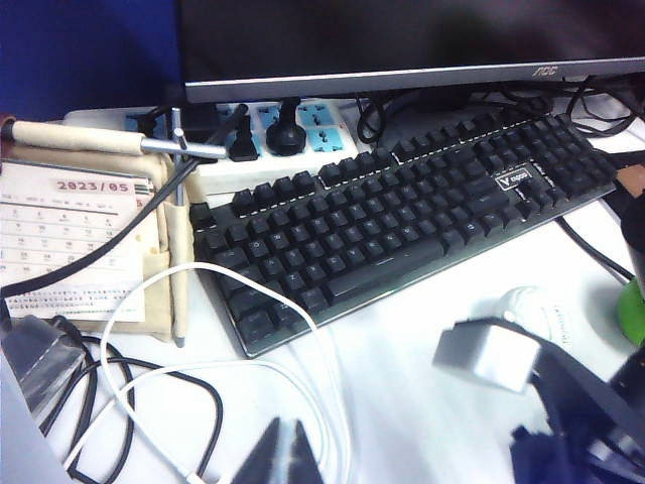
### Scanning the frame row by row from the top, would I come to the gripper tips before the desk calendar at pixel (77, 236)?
no

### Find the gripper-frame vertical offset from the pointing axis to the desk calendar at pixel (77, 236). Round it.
down by 6 cm

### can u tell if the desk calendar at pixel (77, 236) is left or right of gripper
left

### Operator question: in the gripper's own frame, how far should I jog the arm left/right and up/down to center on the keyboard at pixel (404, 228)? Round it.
right by 7 cm, then down by 11 cm

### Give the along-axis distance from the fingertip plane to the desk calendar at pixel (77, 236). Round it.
19 cm

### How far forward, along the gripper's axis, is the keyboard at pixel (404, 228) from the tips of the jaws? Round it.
30 cm

